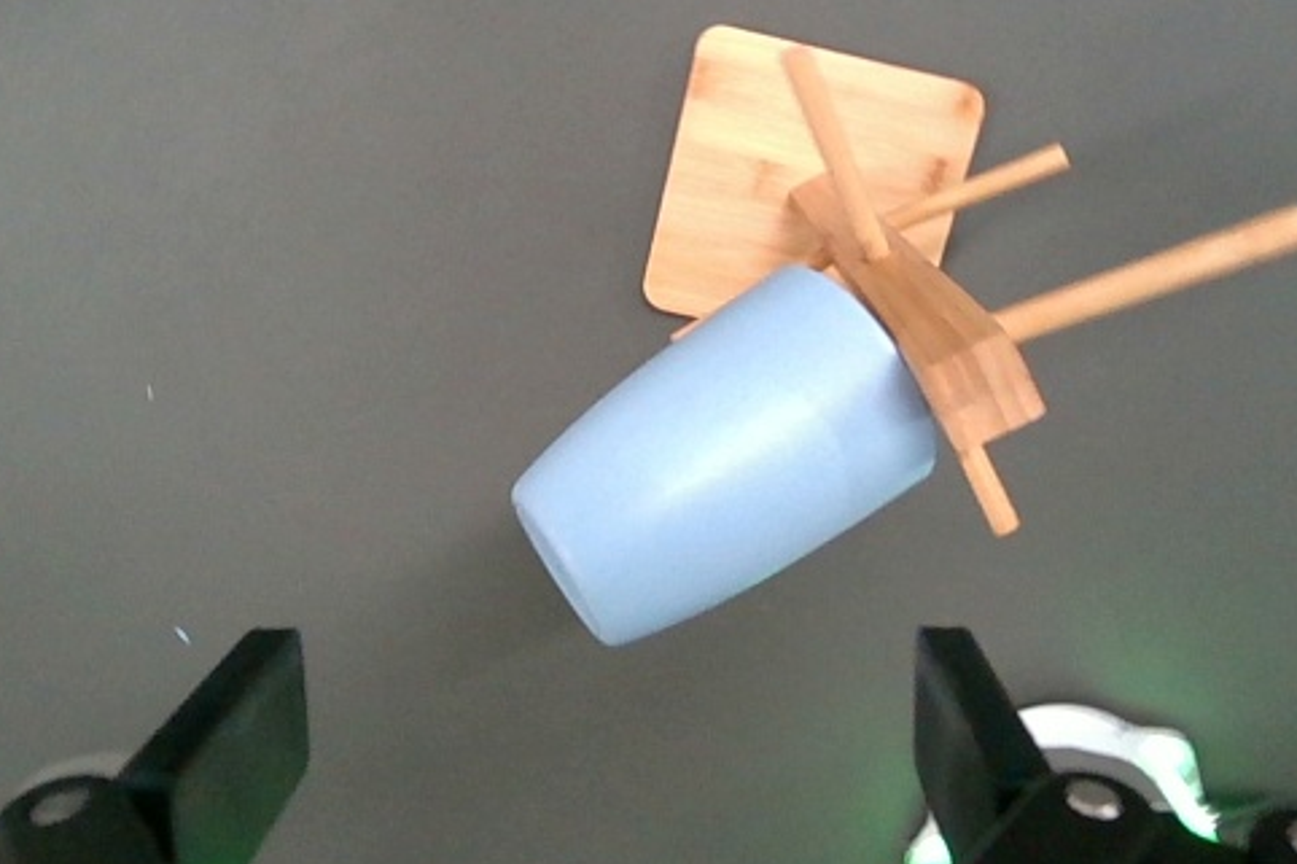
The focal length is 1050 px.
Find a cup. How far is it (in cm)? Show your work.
Position in the image: (773, 426)
Edges: (553, 572), (894, 345)
Apparent size = sqrt((894 - 553)**2 + (572 - 345)**2) = 410 px
Real size ~ 10.9 cm
Depth = focal length * real size / apparent size = 1050 * 10.9 / 410 = 27.9 cm
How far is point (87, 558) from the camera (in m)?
0.645
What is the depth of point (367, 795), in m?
0.679
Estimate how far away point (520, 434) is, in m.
0.623
